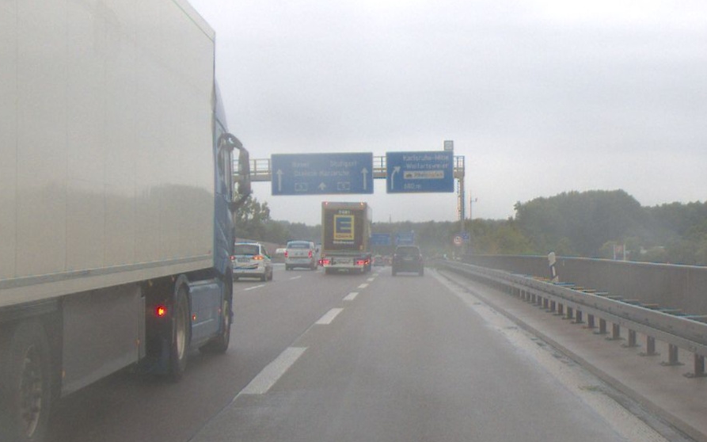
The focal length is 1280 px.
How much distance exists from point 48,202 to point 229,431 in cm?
247

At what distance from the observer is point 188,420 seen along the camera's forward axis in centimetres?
1063

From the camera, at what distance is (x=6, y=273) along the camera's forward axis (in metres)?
7.68

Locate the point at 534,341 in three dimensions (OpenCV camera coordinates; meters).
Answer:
(2.68, 1.70, 18.85)

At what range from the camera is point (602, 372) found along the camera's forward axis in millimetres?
14595

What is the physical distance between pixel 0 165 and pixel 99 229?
2.56m

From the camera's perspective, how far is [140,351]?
41.8 feet

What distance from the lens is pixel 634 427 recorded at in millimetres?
9864

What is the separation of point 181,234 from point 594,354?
5.58 metres

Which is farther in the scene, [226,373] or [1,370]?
[226,373]

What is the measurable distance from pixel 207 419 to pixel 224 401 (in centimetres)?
113

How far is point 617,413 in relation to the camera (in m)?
10.8

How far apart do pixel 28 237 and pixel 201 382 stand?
5.60 metres

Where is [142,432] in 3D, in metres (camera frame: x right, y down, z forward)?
(-1.61, 1.54, 9.89)

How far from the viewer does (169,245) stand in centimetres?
1301

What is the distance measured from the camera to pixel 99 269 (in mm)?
9949

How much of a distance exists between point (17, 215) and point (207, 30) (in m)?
7.94

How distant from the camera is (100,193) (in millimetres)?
10000

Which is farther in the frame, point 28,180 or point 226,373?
point 226,373

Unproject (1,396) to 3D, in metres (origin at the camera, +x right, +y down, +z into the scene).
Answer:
(-2.11, 1.00, 7.80)
